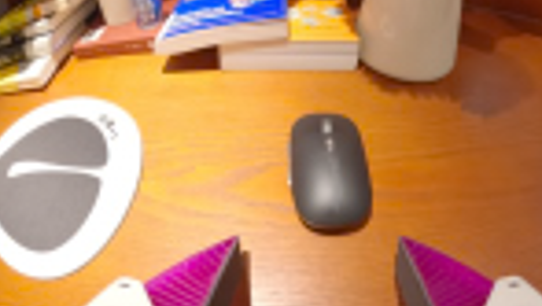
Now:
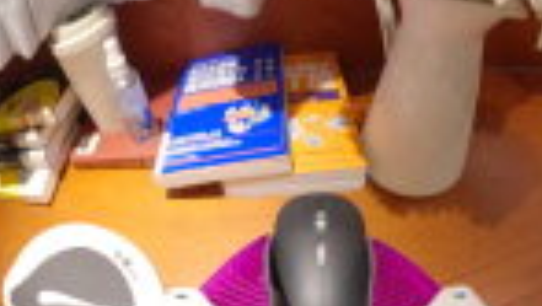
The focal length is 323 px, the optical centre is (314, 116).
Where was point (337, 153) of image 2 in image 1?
[331, 29]
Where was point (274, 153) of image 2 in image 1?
[273, 15]
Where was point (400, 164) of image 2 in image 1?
[391, 40]
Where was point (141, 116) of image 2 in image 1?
[151, 0]
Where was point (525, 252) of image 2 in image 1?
[521, 145]
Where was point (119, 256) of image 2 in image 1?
[103, 119]
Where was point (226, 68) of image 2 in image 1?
out of view
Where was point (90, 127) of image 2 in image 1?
[98, 22]
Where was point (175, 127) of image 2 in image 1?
[181, 8]
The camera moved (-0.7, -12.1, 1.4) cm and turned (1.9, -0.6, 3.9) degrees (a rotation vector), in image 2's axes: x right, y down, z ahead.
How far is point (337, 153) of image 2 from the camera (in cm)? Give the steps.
In image 1: (331, 29)
Lens distortion: small
Without the rotation = (331, 29) rotated by (-1.9, 0.6, -3.9) degrees = (329, 39)
Parallax in y = 39 - 153 = -114 px
Pixels from centre = 39 - 116 = -77 px
Depth = (focal length * move down - pixels from centre * move ahead) / parallax = (323 * (-12.1) - (-77) * 1.4) / (-114) = (-3908.3 - (-107.8)) / (-114) = -3800.5 / (-114) = 33.3 cm
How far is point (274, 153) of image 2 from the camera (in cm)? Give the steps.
In image 1: (273, 15)
Lens distortion: small
Without the rotation = (273, 15) rotated by (-1.9, 0.6, -3.9) degrees = (270, 30)
Parallax in y = 30 - 153 = -123 px
Pixels from centre = 30 - 116 = -86 px
Depth = (focal length * move down - pixels from centre * move ahead) / parallax = (323 * (-12.1) - (-86) * 1.4) / (-123) = (-3908.3 - (-120.4)) / (-123) = -3787.9 / (-123) = 30.8 cm
